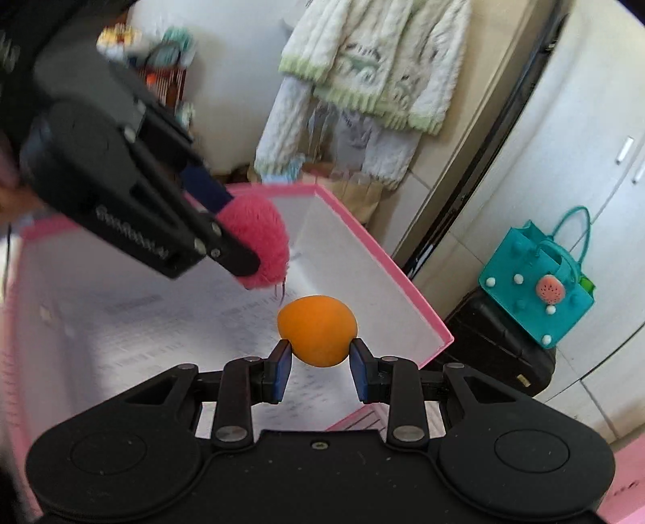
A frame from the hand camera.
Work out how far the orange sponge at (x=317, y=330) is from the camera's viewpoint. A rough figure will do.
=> The orange sponge at (x=317, y=330) sits about 0.14 m away.
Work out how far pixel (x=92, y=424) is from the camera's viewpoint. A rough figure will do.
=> Pixel (x=92, y=424) sits about 0.05 m away.
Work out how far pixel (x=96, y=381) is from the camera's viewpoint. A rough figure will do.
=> Pixel (x=96, y=381) sits about 0.19 m away.
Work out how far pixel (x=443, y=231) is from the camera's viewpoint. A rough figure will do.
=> Pixel (x=443, y=231) sits about 0.96 m away.
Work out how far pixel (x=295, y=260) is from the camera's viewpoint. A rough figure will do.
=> Pixel (x=295, y=260) sits about 0.36 m away.
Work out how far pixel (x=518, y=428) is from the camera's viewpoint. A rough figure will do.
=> Pixel (x=518, y=428) sits about 0.05 m away.
